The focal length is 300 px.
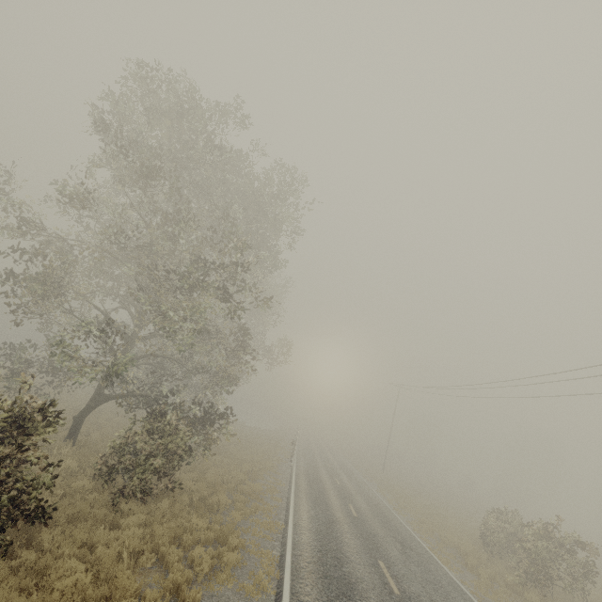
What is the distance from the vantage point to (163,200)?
16.2m

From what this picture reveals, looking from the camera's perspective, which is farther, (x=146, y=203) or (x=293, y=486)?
(x=293, y=486)

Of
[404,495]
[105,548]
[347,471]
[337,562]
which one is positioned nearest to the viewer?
[105,548]

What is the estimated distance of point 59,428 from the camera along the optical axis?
15.5 metres

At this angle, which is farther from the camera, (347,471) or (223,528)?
(347,471)

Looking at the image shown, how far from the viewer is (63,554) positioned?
7016mm

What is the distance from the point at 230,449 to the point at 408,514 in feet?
46.8

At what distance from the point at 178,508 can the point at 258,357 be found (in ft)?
53.1

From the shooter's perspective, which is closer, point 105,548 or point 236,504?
point 105,548

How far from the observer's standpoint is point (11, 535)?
6312mm

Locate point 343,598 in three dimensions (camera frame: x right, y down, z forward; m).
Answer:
(1.21, 8.41, 8.51)

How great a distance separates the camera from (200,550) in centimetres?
818

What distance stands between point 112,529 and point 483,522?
826 inches

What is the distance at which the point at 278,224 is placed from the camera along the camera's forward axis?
679 inches

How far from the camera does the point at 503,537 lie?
17.6m

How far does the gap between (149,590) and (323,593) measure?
4.82m

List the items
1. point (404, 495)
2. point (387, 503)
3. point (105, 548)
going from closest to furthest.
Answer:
point (105, 548) < point (387, 503) < point (404, 495)

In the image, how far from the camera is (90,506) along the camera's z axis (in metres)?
9.77

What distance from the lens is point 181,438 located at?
11.4 metres

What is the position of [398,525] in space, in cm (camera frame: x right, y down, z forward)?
(576, 1328, 1781)

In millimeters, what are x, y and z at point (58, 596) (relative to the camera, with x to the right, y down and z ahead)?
(-4375, 5344, 5438)
